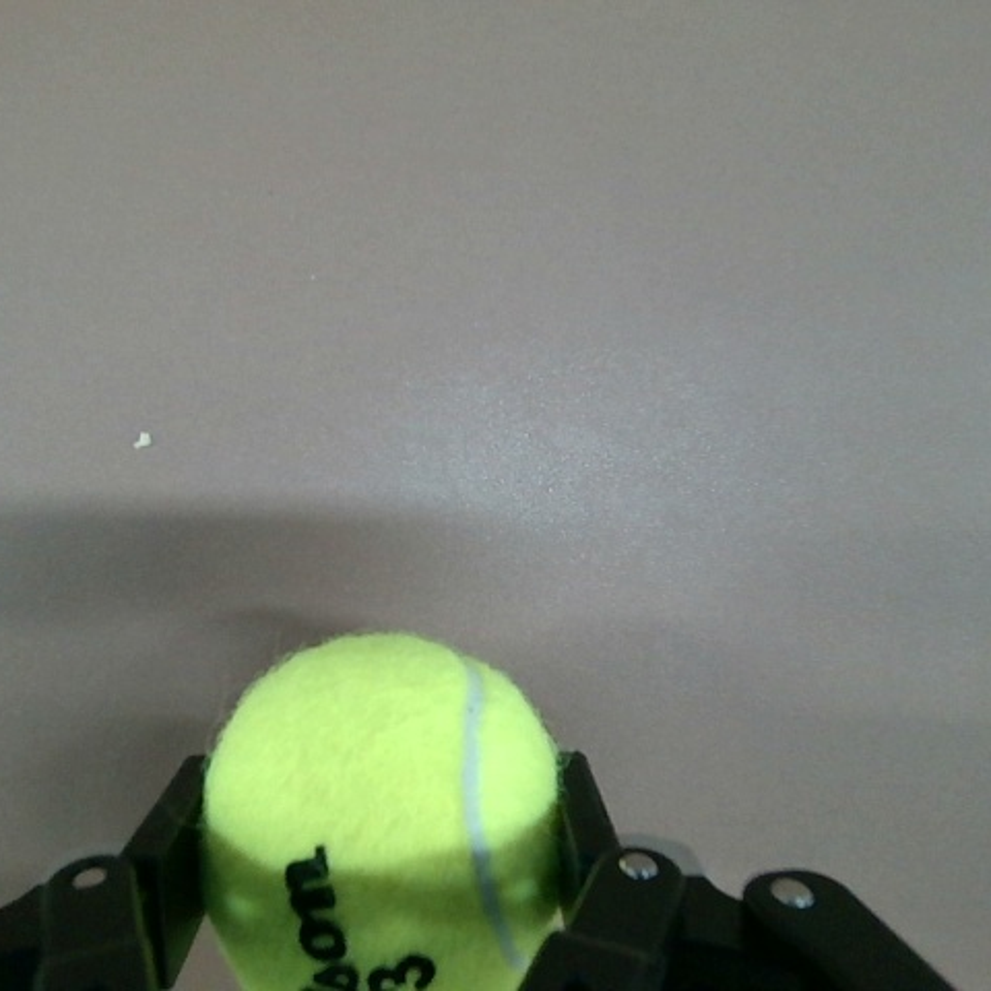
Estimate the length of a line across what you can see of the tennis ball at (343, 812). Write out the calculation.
Real span ≈ 5.8 cm
Opposite edges: (203, 812), (554, 812)
Apparent span = 554 - 203 = 351 px
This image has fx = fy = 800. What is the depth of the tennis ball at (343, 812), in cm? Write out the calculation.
Distance = focal length * real span / apparent span = 800 * 5.8 / 351 = 13.2 cm
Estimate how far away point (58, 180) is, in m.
0.223
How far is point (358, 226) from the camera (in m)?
0.226
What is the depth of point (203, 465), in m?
0.224
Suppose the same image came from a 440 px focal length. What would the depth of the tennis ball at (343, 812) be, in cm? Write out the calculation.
Distance = focal length * real span / apparent span = 440 * 5.8 / 351 = 7.3 cm
